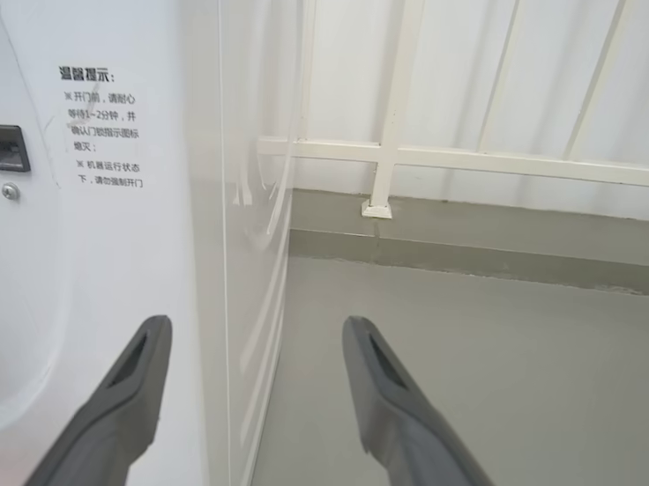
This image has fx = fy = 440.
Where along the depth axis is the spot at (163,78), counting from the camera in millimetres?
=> 166
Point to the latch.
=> (2,147)
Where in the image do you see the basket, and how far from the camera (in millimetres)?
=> not in frame
